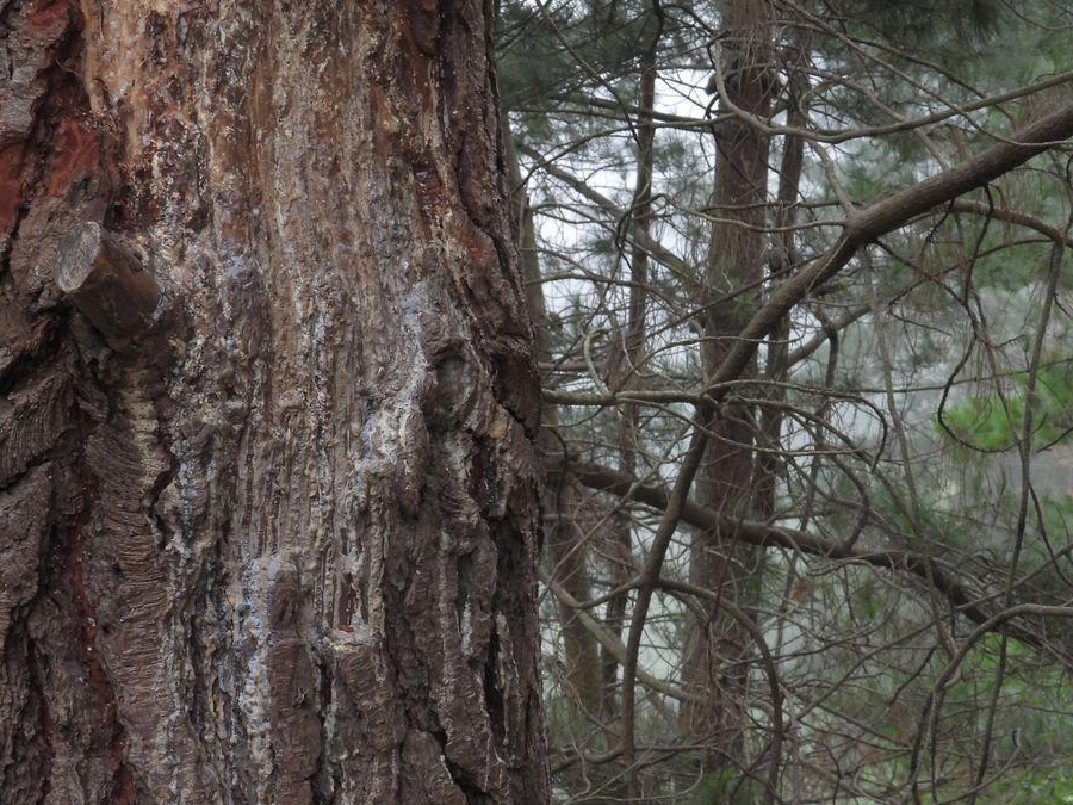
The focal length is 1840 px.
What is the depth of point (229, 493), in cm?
138.2
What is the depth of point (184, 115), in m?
1.402
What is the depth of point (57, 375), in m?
1.388
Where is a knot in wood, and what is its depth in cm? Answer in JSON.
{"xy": [109, 279], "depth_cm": 130.2}
